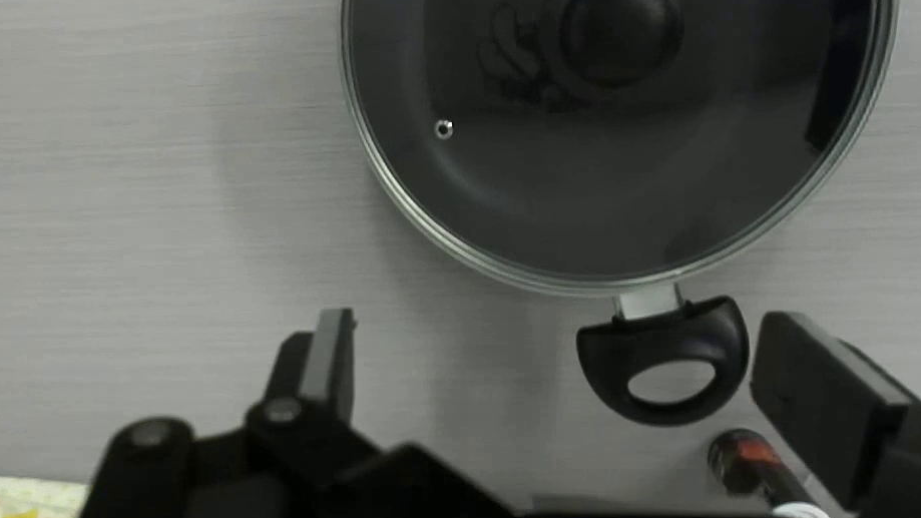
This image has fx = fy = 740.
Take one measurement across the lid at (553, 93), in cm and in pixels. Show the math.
Actual size ≈ 24.7 cm
Edges: (347, 93), (875, 93)
Size in pixels = 875 - 347 = 528 px
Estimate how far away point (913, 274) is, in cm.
45.2
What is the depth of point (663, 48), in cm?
29.5
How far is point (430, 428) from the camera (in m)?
0.516
